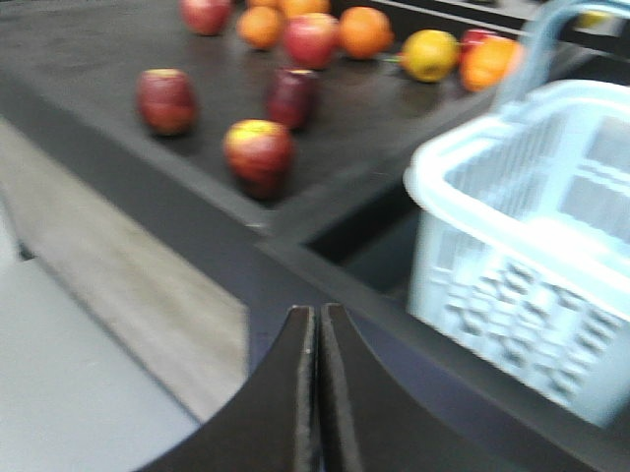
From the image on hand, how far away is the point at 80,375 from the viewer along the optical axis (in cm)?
115.2

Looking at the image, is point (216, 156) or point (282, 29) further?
point (282, 29)

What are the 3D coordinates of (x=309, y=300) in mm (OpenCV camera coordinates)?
(-3, 58, 354)

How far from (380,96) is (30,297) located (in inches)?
44.00

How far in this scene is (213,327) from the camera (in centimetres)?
61.0

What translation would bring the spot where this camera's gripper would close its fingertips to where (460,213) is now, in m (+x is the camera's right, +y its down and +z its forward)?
(0.086, -0.034, 0.167)

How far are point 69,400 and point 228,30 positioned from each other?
90.1 cm

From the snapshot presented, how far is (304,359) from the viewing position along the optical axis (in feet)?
0.294

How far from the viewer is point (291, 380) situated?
82mm

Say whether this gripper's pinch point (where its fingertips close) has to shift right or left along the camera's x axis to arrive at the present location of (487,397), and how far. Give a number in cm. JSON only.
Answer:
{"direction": "right", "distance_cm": 10.3}

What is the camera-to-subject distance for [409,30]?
1.013 meters

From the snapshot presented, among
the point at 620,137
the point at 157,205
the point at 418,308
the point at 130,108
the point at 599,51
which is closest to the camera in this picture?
the point at 418,308

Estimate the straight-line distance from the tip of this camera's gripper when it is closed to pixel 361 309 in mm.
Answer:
217

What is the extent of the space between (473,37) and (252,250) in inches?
26.06

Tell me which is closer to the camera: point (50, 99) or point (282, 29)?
point (50, 99)

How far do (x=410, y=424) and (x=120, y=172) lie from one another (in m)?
0.537

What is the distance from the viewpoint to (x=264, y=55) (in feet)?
3.131

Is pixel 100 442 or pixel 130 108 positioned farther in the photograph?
pixel 100 442

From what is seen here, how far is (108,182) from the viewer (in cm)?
58.2

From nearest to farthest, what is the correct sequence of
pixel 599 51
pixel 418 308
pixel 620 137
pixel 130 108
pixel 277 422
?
1. pixel 277 422
2. pixel 418 308
3. pixel 620 137
4. pixel 130 108
5. pixel 599 51

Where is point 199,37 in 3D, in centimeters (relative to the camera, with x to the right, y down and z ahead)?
(-24.1, -38.6, 102.8)

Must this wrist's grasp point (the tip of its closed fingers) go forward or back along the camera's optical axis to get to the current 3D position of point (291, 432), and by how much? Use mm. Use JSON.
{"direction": "back", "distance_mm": 54}

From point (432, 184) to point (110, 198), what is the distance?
446mm

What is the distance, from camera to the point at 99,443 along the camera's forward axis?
102.0 cm

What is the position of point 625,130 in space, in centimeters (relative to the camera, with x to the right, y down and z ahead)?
(29.1, -8.5, 45.6)

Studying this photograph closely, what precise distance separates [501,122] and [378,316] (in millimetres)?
219

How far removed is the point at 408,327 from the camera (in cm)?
30.6
